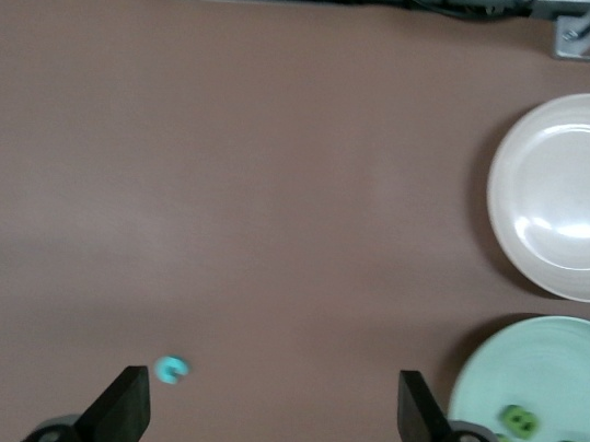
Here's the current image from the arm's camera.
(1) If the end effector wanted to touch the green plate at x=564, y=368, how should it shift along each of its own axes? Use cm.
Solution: right: 26.5, then down: 9.3, then forward: 23.6
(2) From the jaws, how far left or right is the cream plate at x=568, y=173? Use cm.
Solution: right: 27.4
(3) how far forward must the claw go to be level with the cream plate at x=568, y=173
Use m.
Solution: 0.262
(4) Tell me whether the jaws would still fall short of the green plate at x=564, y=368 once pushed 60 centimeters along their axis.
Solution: no
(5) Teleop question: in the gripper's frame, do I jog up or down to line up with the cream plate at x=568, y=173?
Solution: up
